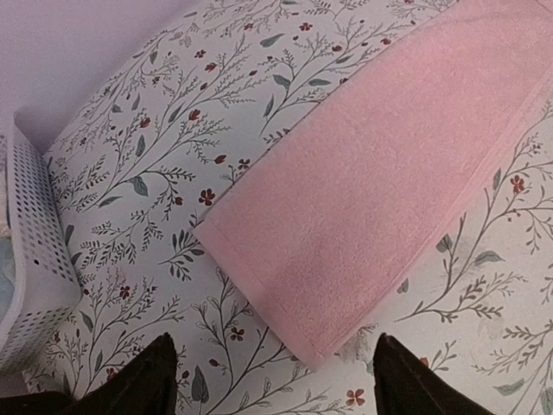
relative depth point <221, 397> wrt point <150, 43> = -203 millimeters.
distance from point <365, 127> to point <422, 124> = 51 millimeters.
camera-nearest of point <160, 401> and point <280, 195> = Point <160, 401>.
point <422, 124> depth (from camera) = 231 millimeters.
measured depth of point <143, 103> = 348 millimeters.
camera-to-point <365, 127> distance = 245 millimeters.
